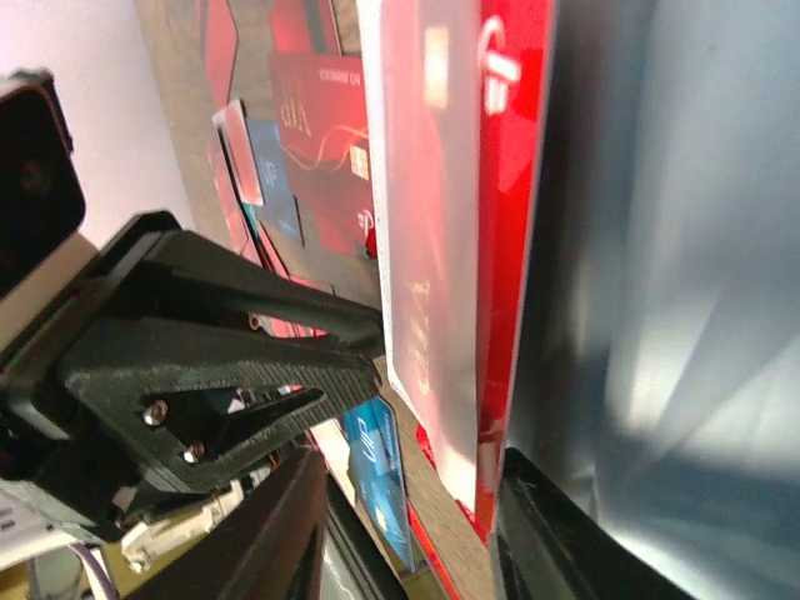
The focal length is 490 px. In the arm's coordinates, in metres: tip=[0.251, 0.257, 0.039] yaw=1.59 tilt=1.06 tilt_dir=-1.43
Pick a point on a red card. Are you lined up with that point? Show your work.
Red card: pixel (318, 90)
Spot straight below the gripper: (518, 424)
Error right in the picture ≈ -0.099 m
Error up in the picture ≈ 0.057 m
Picture right, in the arm's axes = (cos(yaw), sin(yaw)) = (cos(1.59), sin(1.59)) = (-0.019, 1.000)
Picture up, in the arm's axes = (-sin(yaw), cos(yaw)) = (-1.000, -0.019)
Move = error right · picture right + error up · picture up = -0.099 · (-0.019, 1.000) + 0.057 · (-1.000, -0.019) = (-0.055, -0.100) m
Target = tip + move = (0.251, 0.257) + (-0.055, -0.100) = (0.196, 0.157) m
Length of the move = √((-0.055)² + (-0.100)²) = 0.114 m
Lined up (within 0.02 m)? 0.114 ≥ 0.02, so no
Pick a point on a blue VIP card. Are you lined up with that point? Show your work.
Blue VIP card: pixel (279, 211)
Spot straight below the gripper: (518, 424)
Error right in the picture ≈ -0.169 m
Error up in the picture ≈ -0.007 m (measured in the arm's xy plane; from this camera angle, the point appears above the landing spot)
Picture right, in the arm's axes = (cos(yaw), sin(yaw)) = (cos(1.59), sin(1.59)) = (-0.019, 1.000)
Picture up, in the arm's axes = (-sin(yaw), cos(yaw)) = (-1.000, -0.019)
Move = error right · picture right + error up · picture up = -0.169 · (-0.019, 1.000) + (-0.007) · (-1.000, -0.019) = (0.010, -0.169) m
Target = tip + move = (0.251, 0.257) + (0.010, -0.169) = (0.261, 0.088) m
Length of the move = √(0.010² + (-0.169)²) = 0.169 m
Lined up (within 0.02 m)? 0.169 ≥ 0.02, so no
